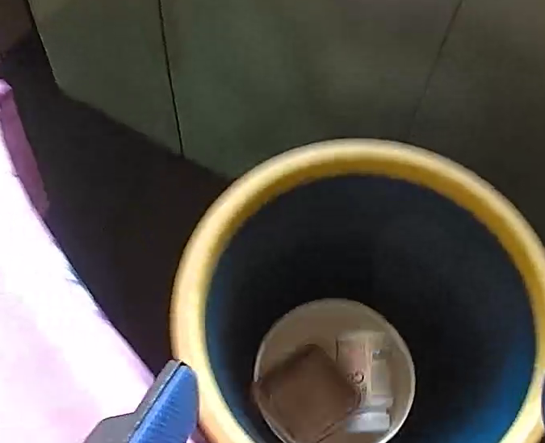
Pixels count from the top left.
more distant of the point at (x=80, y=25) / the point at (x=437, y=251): the point at (x=80, y=25)
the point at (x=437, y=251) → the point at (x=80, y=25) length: 80.5 cm
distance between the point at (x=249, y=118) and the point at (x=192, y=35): 16.9 cm
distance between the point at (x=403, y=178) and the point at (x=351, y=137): 38.8 cm
